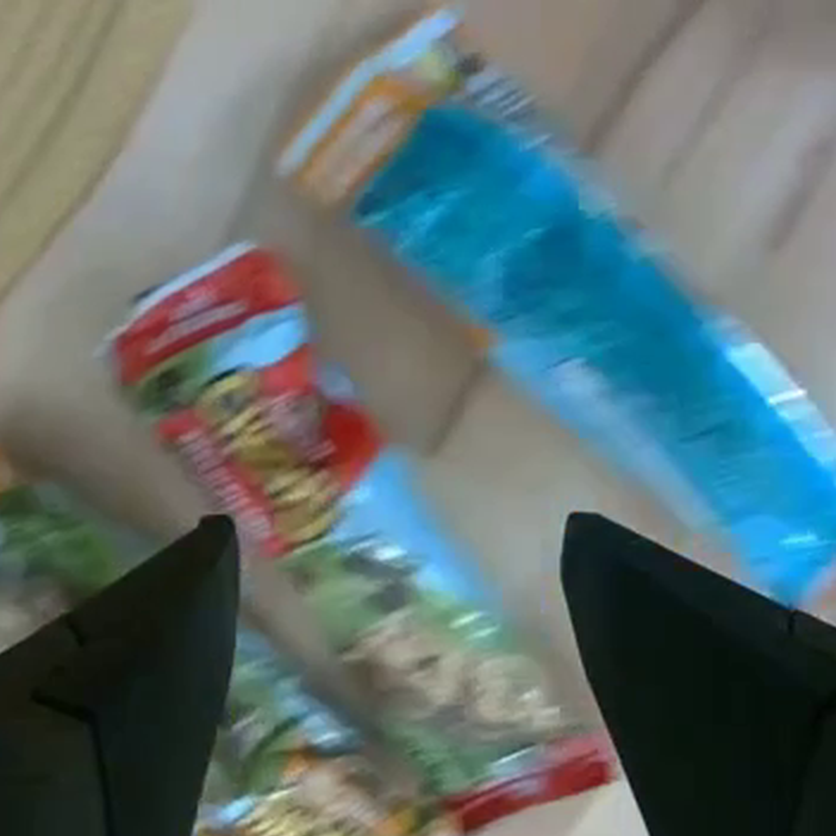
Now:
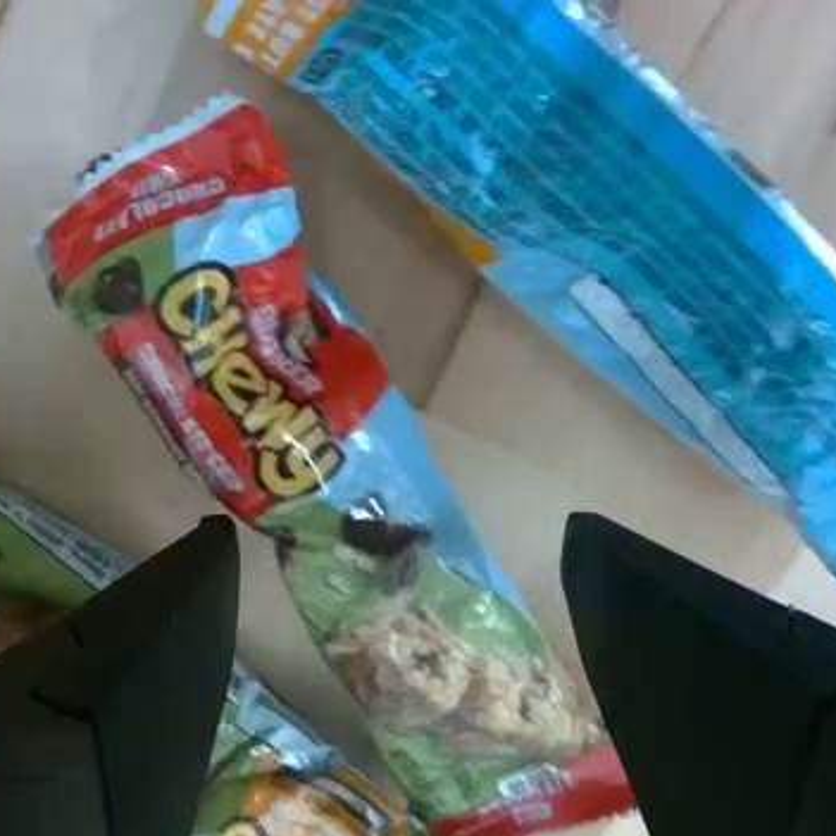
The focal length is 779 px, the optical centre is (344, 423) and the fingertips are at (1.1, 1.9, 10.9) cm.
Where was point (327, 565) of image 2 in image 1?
[339, 593]
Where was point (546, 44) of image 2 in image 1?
[534, 195]
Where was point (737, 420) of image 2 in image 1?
[686, 478]
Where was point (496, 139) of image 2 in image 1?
[497, 261]
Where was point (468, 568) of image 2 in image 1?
[456, 589]
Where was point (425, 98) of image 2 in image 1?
[444, 230]
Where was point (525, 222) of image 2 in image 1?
[519, 321]
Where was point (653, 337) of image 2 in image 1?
[619, 411]
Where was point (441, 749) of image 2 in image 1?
[440, 736]
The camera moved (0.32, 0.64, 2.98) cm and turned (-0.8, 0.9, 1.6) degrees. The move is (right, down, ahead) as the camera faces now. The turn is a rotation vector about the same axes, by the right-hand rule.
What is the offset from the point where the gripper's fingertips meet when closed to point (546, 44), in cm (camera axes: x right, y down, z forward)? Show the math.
In image 1: (534, 195)
Lens distortion: small
Corrected for the turn = (534, 195) rotated by (0.8, -0.9, -1.6) degrees = (515, 179)
Parallax in y = 179 - 44 = 135 px
Pixels from centre = 179 - 423 = -244 px
Depth = (focal length * move down - pixels from centre * move ahead) / parallax = (779 * 0.64 - (-244) * 2.98) / 135 = (498.56 - (-727.12)) / 135 = 1225.68 / 135 = 9.1 cm
Right of the camera = (x - centre x) * depth / focal length = (546 - 344) * 9.1 / 779 = 2.4 cm
Down from the camera = (y - centre y) * depth / focal length = (44 - 423) * 9.1 / 779 = -4.4 cm
From the fingertips = (right, down, depth) - fingertips = (2.4, -4.4, 9.1) - (1.1, 1.9, 10.9) = (1.3, -6.3, -1.8) cm
Would closing now pinch that exact spot? no
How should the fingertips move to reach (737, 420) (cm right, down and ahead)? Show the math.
In image 1: (686, 478)
Lens distortion: small
Corrected for the turn = (686, 478) rotated by (0.8, -0.9, -1.6) degrees = (672, 457)
Parallax in x = 672 - 737 = -65 px
Pixels from centre = 672 - 344 = 328 px
Depth = (focal length * move right - pixels from centre * move ahead) / parallax = (779 * 0.32 - 328 * 2.98) / (-65) = (249.28 - 977.44) / (-65) = -728.16 / (-65) = 11.2 cm
Right of the camera = (x - centre x) * depth / focal length = (737 - 344) * 11.2 / 779 = 5.7 cm
Down from the camera = (y - centre y) * depth / focal length = (420 - 423) * 11.2 / 779 = 0.0 cm
From the fingertips = (right, down, depth) - fingertips = (5.7, 0.0, 11.2) - (1.1, 1.9, 10.9) = (4.6, -1.9, 0.3) cm
Would closing now pinch that exact spot? maybe
